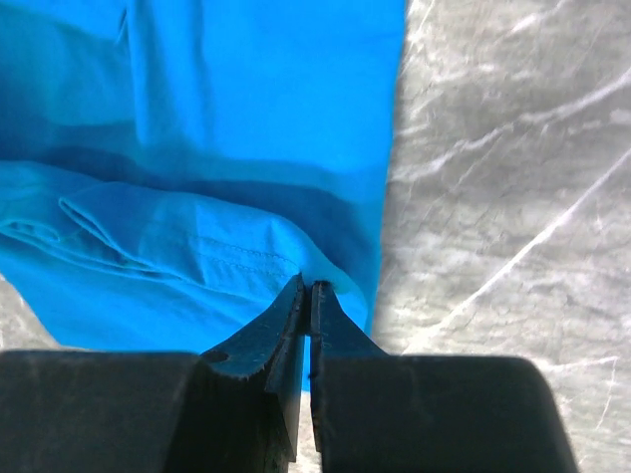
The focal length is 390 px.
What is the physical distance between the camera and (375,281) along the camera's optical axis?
0.634 ft

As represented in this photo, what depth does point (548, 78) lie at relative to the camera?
0.14 metres

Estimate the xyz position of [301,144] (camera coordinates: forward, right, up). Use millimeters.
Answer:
(164, -6, 38)

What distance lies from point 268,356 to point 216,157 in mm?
121

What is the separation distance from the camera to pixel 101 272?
199 mm

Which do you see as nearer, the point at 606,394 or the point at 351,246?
the point at 351,246

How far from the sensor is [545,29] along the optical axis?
12.7 cm

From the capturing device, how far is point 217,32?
0.14m

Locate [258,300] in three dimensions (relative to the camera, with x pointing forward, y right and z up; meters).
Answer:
(0.170, -0.024, -0.028)

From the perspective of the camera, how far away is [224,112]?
0.531ft

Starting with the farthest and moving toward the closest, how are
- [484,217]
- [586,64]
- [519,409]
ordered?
[484,217] > [586,64] > [519,409]

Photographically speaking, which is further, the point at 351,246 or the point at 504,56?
the point at 351,246

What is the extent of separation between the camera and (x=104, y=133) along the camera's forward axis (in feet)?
0.60

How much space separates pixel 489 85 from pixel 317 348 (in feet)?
0.39

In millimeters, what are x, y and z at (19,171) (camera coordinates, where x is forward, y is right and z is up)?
(181, -136, 30)

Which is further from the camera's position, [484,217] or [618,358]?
[618,358]

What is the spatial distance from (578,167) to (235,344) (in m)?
0.15

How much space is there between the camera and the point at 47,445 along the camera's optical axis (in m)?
0.03

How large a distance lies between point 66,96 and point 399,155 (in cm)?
15.2

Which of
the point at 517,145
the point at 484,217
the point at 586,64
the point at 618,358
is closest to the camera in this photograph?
the point at 586,64

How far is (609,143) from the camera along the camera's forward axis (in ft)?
0.47

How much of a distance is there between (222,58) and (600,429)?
0.30m

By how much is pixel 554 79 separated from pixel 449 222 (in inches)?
2.73
